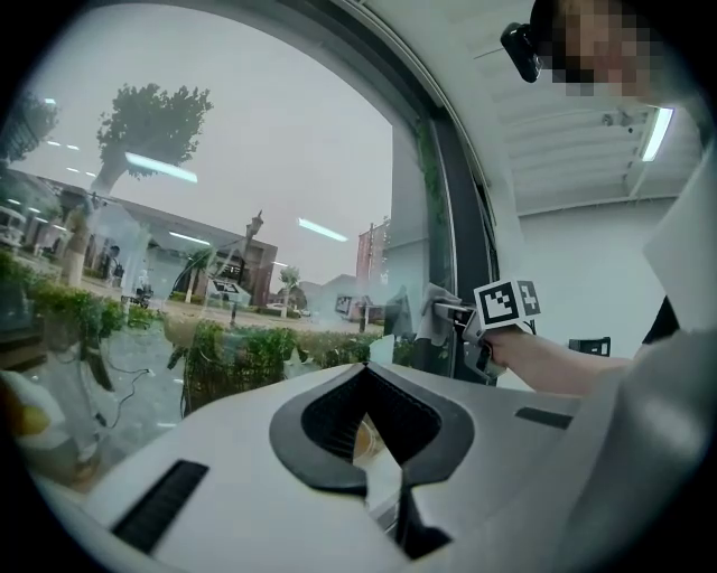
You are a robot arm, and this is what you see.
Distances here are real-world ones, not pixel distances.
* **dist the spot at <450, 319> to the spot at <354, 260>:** 0.345 m.
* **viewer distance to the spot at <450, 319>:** 0.300 m.
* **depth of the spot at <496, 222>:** 1.282 m.
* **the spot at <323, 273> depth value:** 0.472 m.
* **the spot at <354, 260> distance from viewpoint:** 0.546 m.
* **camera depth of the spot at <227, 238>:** 0.319 m.
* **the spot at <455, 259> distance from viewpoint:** 0.626 m.
